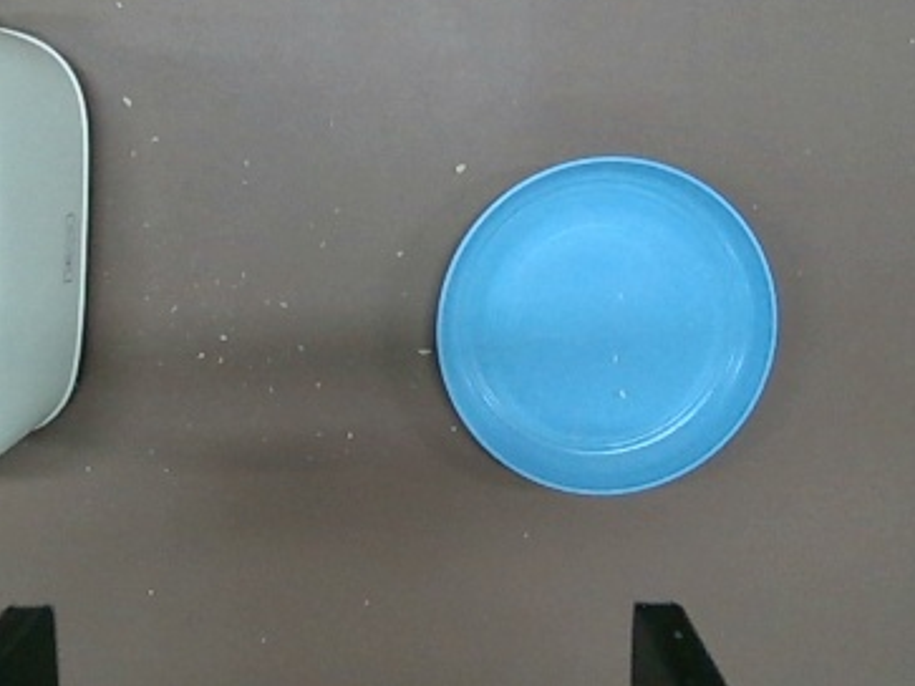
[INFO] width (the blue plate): 198 mm
